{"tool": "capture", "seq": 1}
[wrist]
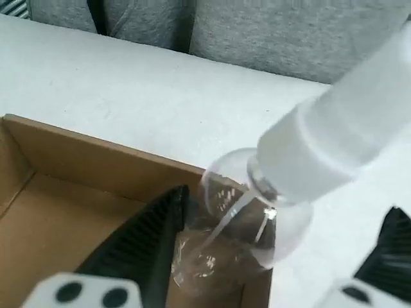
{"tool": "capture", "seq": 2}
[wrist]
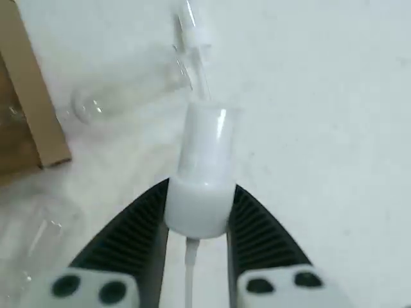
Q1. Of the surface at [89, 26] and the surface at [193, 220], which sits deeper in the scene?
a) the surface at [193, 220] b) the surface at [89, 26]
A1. b) the surface at [89, 26]

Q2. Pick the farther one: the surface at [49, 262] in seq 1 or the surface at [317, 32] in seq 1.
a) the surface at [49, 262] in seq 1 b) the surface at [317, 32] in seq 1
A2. b) the surface at [317, 32] in seq 1

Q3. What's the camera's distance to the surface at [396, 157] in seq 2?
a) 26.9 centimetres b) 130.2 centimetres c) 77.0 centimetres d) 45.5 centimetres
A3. a) 26.9 centimetres

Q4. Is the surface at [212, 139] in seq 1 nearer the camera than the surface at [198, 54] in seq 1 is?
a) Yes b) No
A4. a) Yes

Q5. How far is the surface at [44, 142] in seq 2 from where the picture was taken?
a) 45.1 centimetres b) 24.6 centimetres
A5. b) 24.6 centimetres

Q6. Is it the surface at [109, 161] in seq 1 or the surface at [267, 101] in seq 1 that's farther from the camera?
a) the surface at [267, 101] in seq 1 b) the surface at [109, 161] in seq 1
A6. a) the surface at [267, 101] in seq 1

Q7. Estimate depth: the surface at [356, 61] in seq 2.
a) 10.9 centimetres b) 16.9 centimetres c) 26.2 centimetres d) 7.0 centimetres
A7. c) 26.2 centimetres

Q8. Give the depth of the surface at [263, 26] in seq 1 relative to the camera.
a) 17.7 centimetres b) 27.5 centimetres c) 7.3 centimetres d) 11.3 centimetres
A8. b) 27.5 centimetres

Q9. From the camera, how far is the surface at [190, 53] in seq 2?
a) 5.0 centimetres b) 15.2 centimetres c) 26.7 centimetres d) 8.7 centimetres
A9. c) 26.7 centimetres

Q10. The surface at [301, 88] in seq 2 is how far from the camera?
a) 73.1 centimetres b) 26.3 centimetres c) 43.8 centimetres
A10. b) 26.3 centimetres

